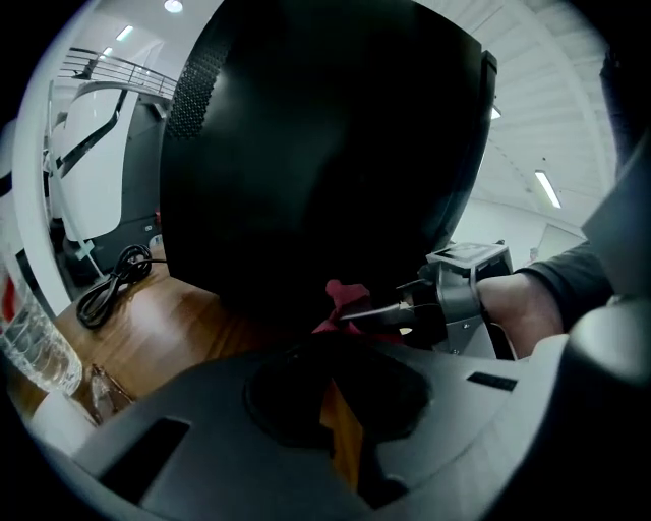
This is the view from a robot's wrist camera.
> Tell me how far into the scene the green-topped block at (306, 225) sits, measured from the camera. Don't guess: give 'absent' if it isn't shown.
absent
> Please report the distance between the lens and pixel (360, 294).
175 mm, roughly.
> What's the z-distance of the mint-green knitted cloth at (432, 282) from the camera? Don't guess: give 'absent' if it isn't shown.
absent
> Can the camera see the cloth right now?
yes
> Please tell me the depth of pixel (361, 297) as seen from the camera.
It's about 174 mm away.
